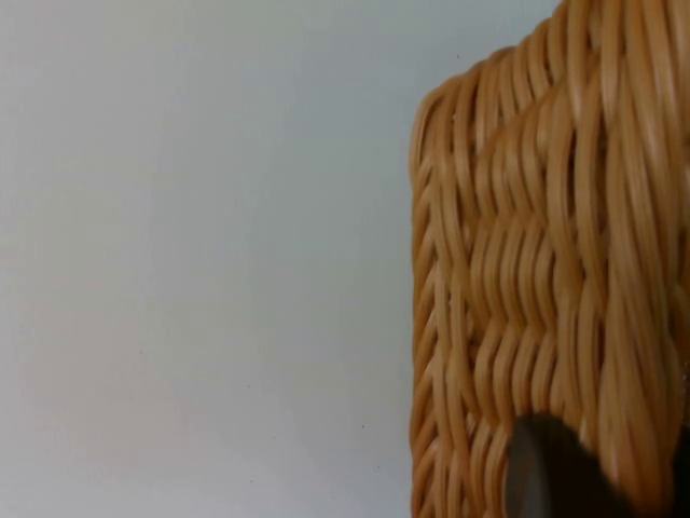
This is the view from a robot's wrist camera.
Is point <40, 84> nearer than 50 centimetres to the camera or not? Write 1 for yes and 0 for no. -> 1
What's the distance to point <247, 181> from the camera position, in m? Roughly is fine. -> 0.26
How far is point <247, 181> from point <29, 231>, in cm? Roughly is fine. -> 8
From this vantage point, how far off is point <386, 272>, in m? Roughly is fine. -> 0.30
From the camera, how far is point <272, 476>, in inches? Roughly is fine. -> 10
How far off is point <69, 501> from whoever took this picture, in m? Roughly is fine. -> 0.22
